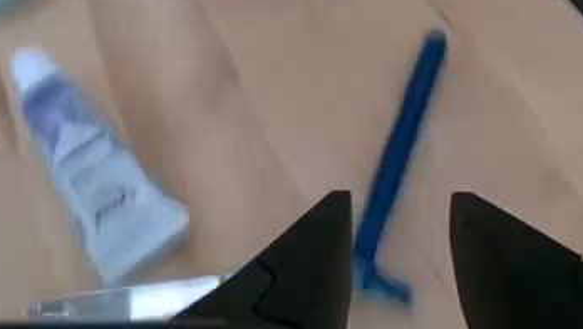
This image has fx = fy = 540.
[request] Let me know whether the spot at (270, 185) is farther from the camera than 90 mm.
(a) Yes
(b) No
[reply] a
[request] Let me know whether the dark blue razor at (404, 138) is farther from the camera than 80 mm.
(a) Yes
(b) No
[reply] a
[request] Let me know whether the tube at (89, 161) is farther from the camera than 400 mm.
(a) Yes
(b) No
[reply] b
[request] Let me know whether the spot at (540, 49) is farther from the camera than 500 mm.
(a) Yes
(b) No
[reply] b
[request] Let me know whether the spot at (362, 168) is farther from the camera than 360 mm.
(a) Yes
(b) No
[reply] b
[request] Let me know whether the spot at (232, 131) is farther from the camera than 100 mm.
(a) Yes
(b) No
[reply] a
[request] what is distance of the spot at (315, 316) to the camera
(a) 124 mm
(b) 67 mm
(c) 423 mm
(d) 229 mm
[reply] b
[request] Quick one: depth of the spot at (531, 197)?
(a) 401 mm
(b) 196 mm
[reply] b
